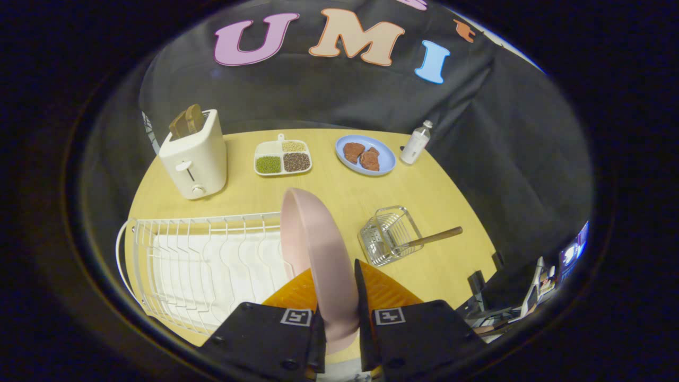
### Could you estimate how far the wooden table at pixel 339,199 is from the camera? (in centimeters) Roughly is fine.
~42 cm.

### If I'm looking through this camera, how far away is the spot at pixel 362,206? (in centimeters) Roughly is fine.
~42 cm.

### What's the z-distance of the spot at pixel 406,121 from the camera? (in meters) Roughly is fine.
~0.79 m.

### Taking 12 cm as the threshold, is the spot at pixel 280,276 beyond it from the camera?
Yes.

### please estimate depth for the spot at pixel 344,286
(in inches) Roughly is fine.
~3 in.

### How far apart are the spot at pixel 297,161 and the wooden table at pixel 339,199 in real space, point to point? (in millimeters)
~168 mm.

